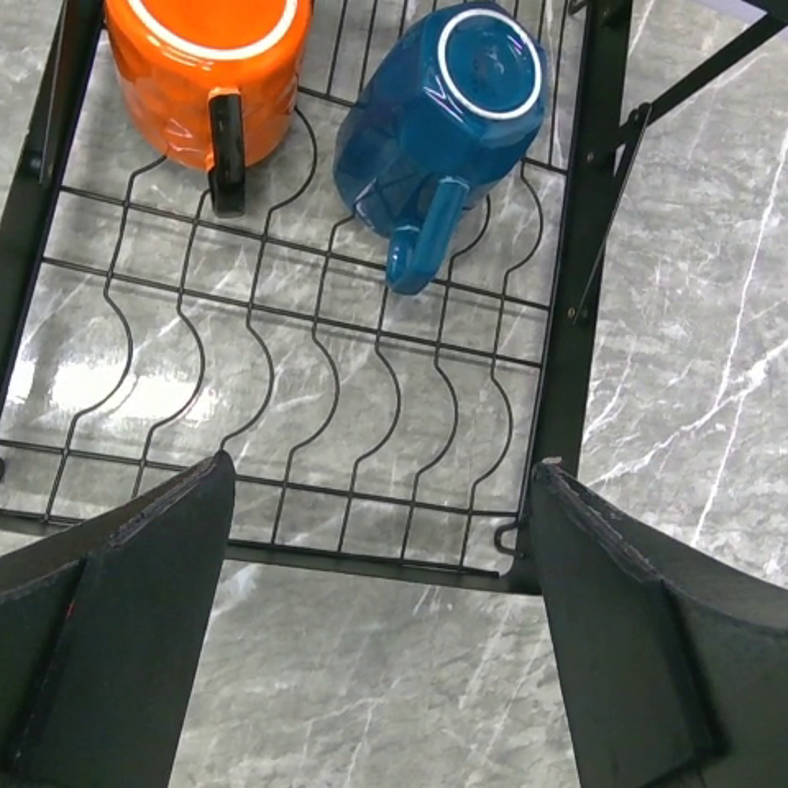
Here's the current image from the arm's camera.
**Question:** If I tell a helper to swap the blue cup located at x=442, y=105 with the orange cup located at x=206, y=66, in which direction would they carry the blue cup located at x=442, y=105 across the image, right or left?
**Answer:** left

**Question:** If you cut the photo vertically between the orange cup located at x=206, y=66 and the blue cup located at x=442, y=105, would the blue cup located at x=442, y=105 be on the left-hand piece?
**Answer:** no

